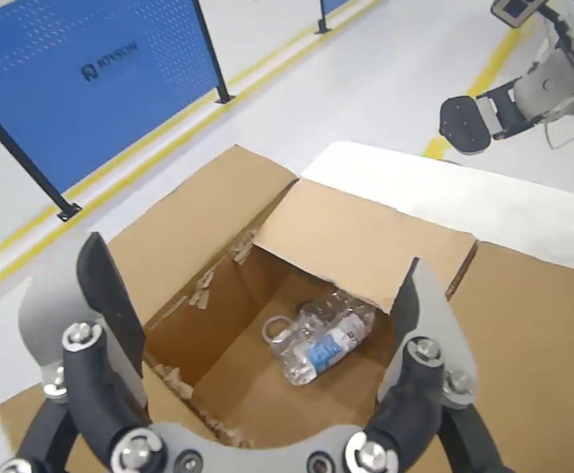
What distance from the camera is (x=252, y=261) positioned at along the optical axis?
0.44 meters

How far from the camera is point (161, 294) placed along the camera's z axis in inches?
13.77

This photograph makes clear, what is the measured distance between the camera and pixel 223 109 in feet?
8.09

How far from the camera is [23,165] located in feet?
5.26

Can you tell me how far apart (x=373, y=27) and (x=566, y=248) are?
329.8 cm

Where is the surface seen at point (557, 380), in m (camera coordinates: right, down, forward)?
(0.192, 0.102, 0.227)

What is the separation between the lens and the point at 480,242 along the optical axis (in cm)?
33.5

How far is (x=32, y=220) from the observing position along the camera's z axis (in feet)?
5.71

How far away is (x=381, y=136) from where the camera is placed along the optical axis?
6.208 ft

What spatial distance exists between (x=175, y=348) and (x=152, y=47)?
2.22 m

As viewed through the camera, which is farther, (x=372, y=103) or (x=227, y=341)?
(x=372, y=103)

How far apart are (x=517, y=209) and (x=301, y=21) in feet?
10.19

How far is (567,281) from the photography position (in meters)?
0.28

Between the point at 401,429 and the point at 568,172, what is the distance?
1.85 m

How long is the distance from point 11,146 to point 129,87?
78.1 centimetres

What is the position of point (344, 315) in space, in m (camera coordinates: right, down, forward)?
(0.077, 0.108, 0.438)

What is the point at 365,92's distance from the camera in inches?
89.36

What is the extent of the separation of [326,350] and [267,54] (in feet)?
9.68

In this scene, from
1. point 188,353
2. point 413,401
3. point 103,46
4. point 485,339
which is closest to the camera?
point 413,401

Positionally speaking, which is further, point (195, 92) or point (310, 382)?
point (195, 92)

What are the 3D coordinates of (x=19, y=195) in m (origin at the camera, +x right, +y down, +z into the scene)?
(-1.543, -0.243, 1.642)

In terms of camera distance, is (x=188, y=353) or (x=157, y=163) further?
(x=157, y=163)

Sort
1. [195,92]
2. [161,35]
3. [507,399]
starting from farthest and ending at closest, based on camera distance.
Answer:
[195,92] → [161,35] → [507,399]
